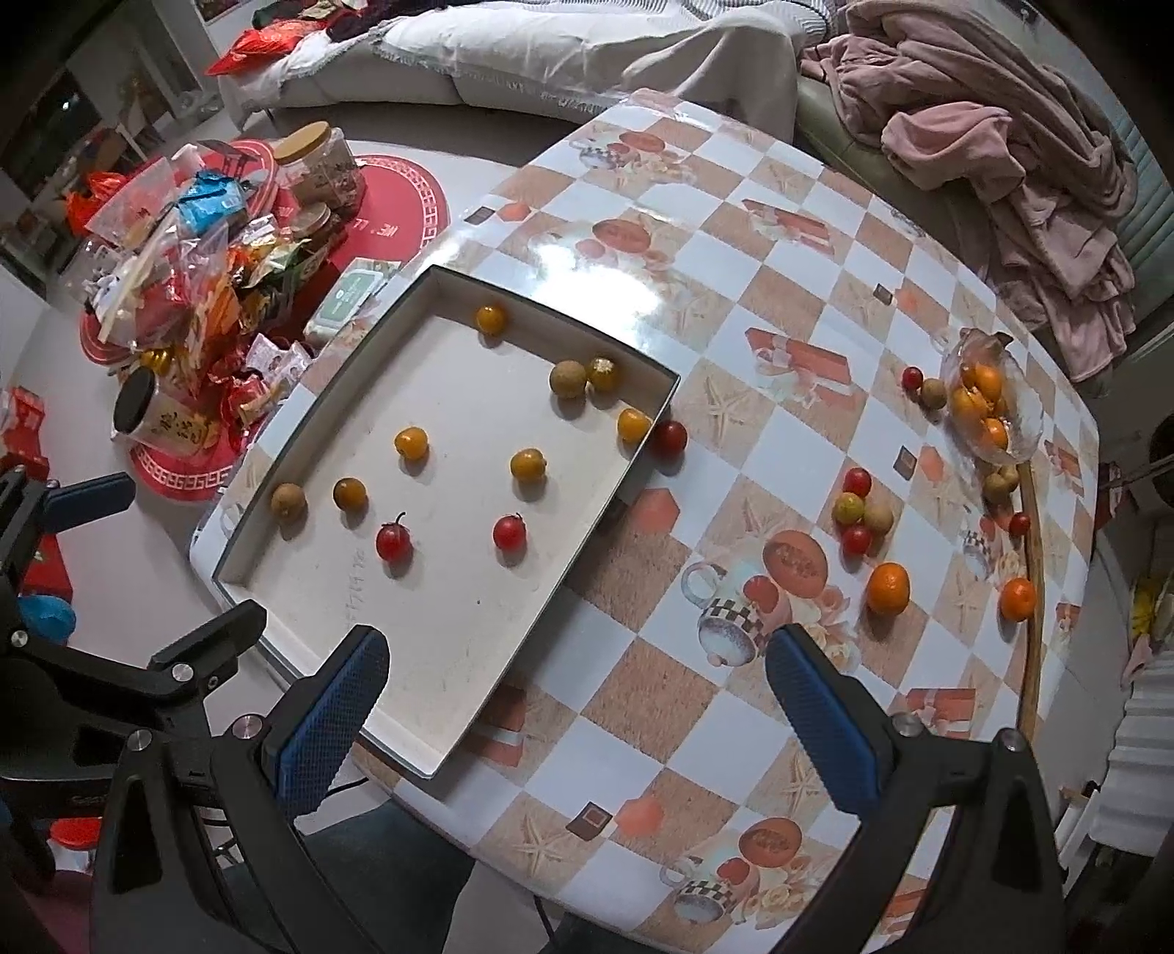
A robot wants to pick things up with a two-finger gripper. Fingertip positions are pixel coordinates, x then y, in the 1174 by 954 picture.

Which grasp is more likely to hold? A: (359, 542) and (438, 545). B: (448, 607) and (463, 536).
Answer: A

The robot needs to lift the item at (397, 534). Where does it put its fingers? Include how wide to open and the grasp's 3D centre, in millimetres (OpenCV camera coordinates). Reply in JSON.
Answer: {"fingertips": [[387, 578], [407, 511]], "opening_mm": 46, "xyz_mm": [-116, 28, 276]}

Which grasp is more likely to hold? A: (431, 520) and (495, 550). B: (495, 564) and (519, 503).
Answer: B

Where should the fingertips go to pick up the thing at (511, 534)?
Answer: [[488, 560], [535, 508]]

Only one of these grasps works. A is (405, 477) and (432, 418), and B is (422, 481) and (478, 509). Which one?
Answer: A

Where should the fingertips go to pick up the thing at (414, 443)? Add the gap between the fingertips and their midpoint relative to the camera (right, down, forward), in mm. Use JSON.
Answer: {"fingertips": [[393, 469], [436, 422]], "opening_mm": 44, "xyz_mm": [-110, -38, 291]}

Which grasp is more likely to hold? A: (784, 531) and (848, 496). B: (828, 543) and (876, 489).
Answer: B

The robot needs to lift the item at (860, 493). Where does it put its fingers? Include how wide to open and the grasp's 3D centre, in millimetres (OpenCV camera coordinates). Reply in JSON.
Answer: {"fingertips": [[821, 542], [884, 494]], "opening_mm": 72, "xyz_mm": [199, 11, 279]}

